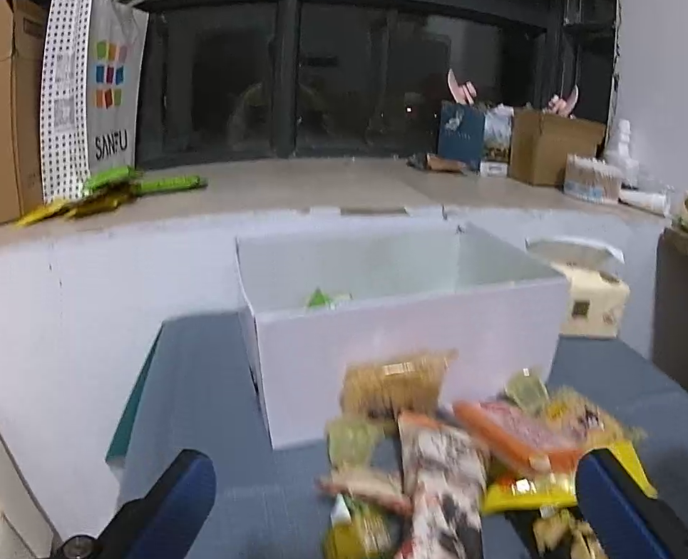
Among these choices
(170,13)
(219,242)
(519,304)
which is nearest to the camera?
(519,304)

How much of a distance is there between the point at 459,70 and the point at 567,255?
0.775m

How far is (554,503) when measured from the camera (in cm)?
23.0

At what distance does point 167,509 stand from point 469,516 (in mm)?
197

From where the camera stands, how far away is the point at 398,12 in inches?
38.27

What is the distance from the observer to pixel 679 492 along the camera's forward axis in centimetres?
25.4

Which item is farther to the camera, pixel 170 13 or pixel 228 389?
pixel 170 13

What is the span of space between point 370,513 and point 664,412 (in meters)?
0.347

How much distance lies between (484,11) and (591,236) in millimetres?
719

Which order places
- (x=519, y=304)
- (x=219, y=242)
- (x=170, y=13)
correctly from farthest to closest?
(x=170, y=13) > (x=219, y=242) > (x=519, y=304)

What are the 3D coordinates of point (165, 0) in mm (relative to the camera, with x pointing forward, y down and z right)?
(830, -670, -442)

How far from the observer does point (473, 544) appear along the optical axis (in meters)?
0.201

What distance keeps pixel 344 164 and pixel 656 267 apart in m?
0.690

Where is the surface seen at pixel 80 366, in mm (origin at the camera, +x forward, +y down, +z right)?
(552, 115, -392)

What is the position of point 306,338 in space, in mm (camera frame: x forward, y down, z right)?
(304, 41, -26)

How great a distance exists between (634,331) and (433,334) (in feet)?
2.185

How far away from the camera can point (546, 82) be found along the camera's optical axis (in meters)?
1.073

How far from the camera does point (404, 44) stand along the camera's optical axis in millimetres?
1008

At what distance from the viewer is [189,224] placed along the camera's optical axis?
523 mm

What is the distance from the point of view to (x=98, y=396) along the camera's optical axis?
1.888 ft

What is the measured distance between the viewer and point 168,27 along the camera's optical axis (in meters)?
0.888

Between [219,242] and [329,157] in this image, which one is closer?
[219,242]
